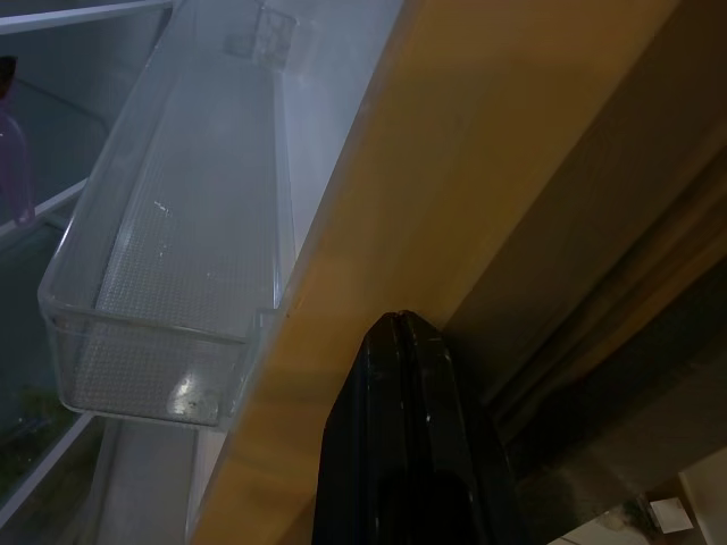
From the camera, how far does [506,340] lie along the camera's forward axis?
10.1cm

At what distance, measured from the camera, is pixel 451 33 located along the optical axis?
75 mm

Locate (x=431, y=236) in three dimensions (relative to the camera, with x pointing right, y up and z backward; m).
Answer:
(0.013, 0.007, -0.093)

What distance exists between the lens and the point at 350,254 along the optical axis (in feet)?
0.311

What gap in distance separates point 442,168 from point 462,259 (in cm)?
1.9

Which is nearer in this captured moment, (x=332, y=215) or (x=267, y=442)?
(x=332, y=215)

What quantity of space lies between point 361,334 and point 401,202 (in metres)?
0.032

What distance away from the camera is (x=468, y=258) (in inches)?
3.69

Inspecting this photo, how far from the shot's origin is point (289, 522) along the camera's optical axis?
0.146m

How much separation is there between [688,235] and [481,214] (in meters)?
0.035

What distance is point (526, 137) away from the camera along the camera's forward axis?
8.0cm

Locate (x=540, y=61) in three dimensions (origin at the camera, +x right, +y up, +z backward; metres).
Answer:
(0.029, 0.036, -0.077)

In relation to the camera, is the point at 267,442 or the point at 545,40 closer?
the point at 545,40

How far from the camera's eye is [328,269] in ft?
0.311

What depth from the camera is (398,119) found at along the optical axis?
80 millimetres

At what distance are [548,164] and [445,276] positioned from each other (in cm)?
3.0

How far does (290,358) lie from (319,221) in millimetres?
35

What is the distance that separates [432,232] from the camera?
93 mm

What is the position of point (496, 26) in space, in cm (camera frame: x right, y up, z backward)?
(2.2, 4.1, -7.6)

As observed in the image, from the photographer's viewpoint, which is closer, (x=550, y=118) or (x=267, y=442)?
(x=550, y=118)
